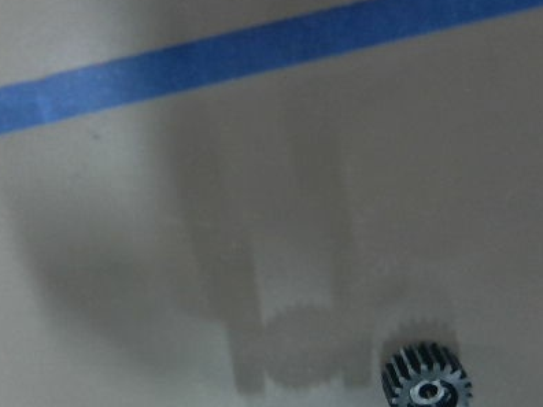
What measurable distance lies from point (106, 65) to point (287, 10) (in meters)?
0.041

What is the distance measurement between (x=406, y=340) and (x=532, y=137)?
60mm

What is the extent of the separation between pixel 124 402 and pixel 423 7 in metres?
0.123

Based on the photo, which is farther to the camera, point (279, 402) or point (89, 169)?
point (279, 402)

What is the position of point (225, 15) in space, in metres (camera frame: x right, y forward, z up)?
(-0.010, 0.139, 0.040)

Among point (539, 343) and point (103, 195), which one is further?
point (539, 343)

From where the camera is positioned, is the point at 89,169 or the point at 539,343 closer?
the point at 89,169

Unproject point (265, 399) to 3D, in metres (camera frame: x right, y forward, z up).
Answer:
(-0.002, 0.171, -0.053)

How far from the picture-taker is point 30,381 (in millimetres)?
164

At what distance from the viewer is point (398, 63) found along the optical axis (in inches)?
5.70

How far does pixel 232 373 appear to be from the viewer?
16.7cm

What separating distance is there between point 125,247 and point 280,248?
0.038m

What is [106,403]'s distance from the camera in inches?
6.61

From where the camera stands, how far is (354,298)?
0.163 meters

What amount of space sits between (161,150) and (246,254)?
33 millimetres

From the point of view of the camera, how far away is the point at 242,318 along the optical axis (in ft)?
0.533

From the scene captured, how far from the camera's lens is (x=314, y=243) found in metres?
0.157

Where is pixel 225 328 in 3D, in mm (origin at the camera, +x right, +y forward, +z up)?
(-12, 163, -32)

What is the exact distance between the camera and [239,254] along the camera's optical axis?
6.17 inches

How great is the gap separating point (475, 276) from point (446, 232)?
15 millimetres

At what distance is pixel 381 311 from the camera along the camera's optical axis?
0.540 feet
